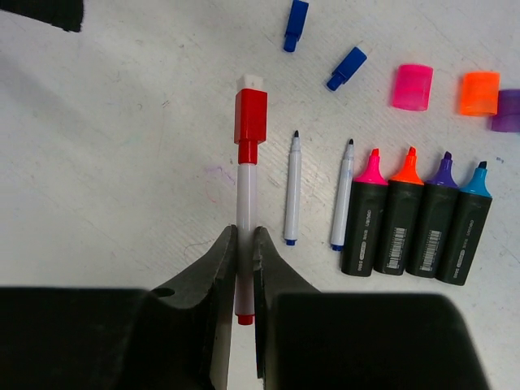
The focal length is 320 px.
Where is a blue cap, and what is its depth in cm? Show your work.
Position in the image: (356, 57)
Edge pixels: (329, 89), (361, 51)
Apparent size = √((361 − 329)² + (89 − 51)²) = 50 px
True size ≈ 3.5 cm
Depth = focal length × true size / apparent size = 320 × 3.5 / 50 = 22.4 cm
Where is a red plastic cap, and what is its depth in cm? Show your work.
Position in the image: (252, 101)
Edge pixels: (249, 162), (251, 88)
Apparent size = √((251 − 249)² + (162 − 88)²) = 74 px
True size ≈ 3.3 cm
Depth = focal length × true size / apparent size = 320 × 3.3 / 74 = 14.3 cm
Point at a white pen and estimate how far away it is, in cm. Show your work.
Position in the image: (347, 164)
Edge pixels: (336, 250), (351, 139)
Apparent size = √((351 − 336)² + (250 − 139)²) = 112 px
True size ≈ 8.7 cm
Depth = focal length × true size / apparent size = 320 × 8.7 / 112 = 24.9 cm
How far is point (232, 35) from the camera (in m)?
0.24
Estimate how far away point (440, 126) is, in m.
0.25
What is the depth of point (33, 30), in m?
0.23
